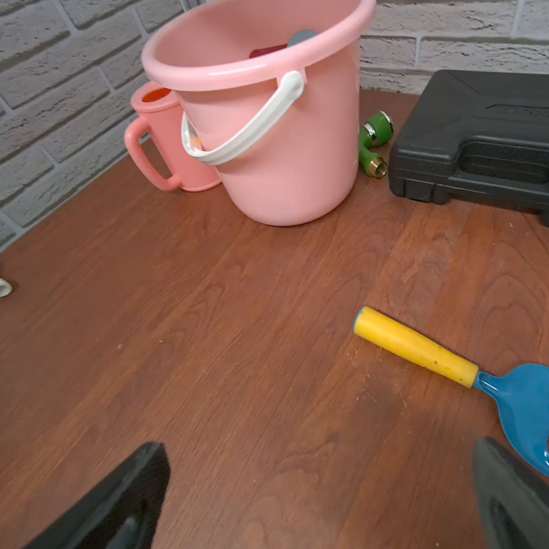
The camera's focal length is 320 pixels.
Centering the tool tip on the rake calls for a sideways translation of 13.8 centimeters to the right.
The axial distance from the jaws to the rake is 10.6 centimeters.
